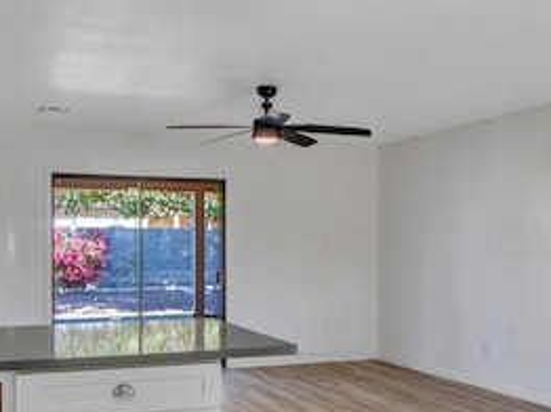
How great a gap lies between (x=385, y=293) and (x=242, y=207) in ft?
6.32

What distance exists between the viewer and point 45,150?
6725mm

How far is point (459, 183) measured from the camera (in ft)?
22.2

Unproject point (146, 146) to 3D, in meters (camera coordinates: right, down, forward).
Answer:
(-1.33, -0.61, 7.09)

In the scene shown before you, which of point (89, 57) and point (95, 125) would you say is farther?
point (95, 125)

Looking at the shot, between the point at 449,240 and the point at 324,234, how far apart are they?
1.47 m

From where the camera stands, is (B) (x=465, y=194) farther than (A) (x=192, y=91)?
Yes

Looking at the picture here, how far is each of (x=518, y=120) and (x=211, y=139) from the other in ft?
9.62

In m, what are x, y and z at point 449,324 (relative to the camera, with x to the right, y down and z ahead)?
(1.70, 1.18, 6.88)

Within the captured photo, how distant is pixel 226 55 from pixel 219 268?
351 cm

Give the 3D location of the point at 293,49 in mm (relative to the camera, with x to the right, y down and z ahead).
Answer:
(97, -902, 4077)

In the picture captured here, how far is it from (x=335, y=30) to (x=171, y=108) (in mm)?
2392

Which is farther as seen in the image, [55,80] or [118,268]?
[118,268]

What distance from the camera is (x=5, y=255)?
654 cm

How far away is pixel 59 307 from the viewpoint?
22.4ft

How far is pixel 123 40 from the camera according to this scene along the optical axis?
391cm

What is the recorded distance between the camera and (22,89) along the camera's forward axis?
5097 mm

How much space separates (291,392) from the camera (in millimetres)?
6197

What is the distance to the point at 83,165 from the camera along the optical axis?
6.85 metres

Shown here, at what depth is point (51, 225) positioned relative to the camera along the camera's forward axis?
6.71 metres

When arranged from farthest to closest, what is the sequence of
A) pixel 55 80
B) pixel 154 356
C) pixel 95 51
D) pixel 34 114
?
pixel 34 114
pixel 55 80
pixel 95 51
pixel 154 356

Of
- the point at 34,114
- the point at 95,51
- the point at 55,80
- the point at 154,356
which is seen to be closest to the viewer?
the point at 154,356

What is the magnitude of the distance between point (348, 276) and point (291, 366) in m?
1.24
